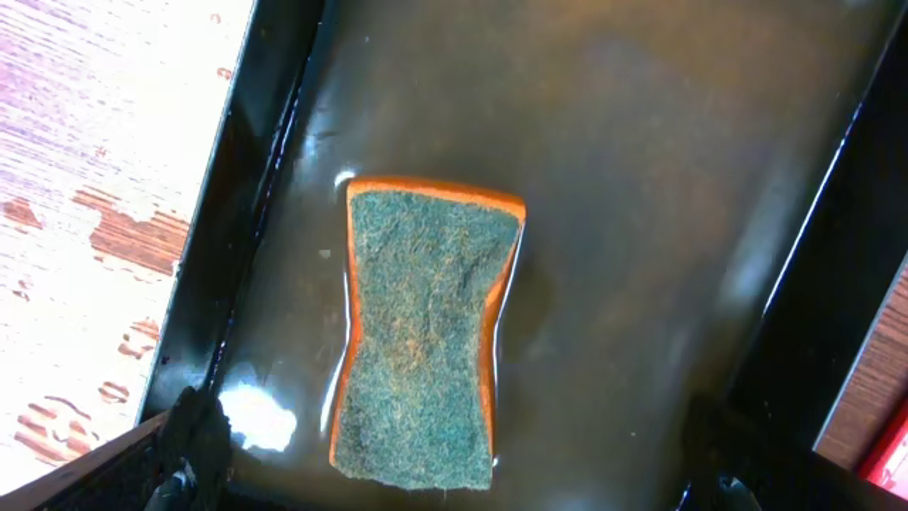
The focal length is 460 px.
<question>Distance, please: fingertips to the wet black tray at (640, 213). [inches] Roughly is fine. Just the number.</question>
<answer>4</answer>
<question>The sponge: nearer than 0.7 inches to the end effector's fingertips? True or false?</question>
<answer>false</answer>
